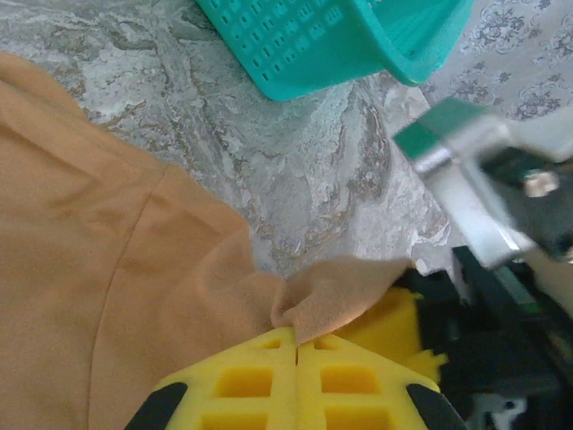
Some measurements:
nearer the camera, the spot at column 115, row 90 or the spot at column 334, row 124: The spot at column 115, row 90
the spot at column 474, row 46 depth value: 0.447 m
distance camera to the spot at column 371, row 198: 0.313 m
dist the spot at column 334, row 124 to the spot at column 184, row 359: 0.226 m
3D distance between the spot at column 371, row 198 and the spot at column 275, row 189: 0.111 m
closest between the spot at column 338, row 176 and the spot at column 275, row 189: The spot at column 275, row 189
